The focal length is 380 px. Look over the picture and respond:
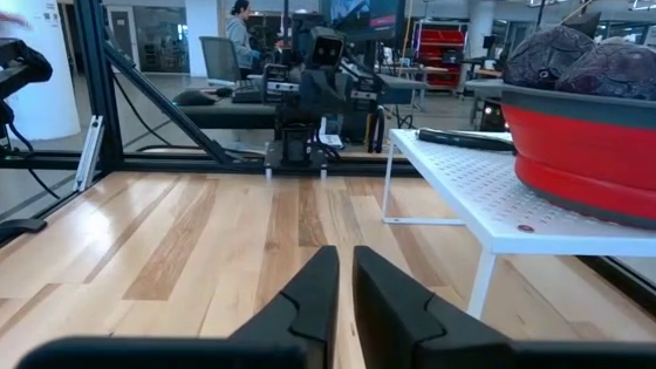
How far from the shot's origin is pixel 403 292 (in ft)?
0.249

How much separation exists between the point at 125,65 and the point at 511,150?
0.631 meters

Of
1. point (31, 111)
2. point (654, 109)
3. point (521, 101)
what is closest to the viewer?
point (654, 109)

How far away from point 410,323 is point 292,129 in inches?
26.86

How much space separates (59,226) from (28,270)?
0.109m

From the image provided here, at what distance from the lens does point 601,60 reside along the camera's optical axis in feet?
0.742

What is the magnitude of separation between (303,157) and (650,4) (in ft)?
16.163

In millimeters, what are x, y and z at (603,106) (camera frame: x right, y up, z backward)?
(154, 44, -220)

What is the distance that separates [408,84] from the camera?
119.5cm

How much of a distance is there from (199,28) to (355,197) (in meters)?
4.070

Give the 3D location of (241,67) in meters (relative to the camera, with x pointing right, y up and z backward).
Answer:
(-0.799, 1.081, -3.513)

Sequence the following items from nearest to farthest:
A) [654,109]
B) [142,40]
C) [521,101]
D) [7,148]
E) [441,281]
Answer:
[654,109]
[521,101]
[441,281]
[7,148]
[142,40]

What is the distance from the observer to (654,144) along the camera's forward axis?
8.48 inches

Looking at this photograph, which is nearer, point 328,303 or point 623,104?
point 328,303

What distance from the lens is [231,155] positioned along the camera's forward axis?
2.452 feet

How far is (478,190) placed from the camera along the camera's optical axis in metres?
0.309

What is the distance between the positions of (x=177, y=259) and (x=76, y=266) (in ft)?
0.355

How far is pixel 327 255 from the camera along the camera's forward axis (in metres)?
0.097

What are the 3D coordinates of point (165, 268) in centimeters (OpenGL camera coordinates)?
(-18.3, -9.5, -41.7)

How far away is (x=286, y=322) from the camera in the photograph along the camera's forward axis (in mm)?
62

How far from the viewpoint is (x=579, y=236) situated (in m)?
0.238

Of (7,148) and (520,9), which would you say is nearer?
(7,148)

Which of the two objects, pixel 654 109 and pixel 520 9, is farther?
pixel 520 9
